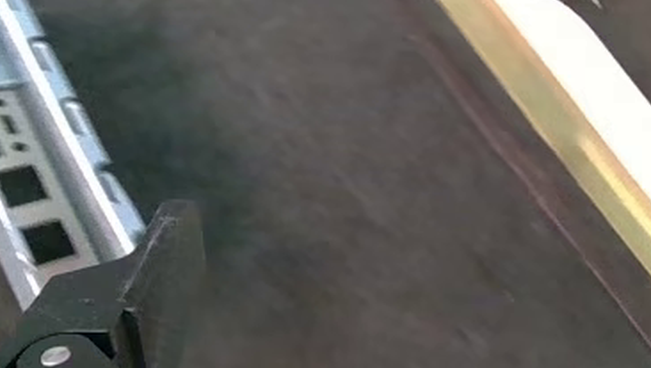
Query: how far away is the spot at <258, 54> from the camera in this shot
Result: It's 0.339 m away.
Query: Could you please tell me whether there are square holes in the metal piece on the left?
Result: Yes, there are.
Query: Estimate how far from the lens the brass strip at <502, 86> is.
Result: Depth: 0.401 m.
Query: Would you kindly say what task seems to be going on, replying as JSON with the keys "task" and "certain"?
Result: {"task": "possibly handling or approaching a slotted metal part with a gripper", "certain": false}
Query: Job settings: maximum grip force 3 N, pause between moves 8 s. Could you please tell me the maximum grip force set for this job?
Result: 3 N
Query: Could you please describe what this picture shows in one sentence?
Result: A black gripper finger is at the lower left beside a silvery metal piece with square holes, over a dark surface, with a gold-coloured strip and a bright white area at the upper right.
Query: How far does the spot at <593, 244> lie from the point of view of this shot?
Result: Approximately 0.381 m.
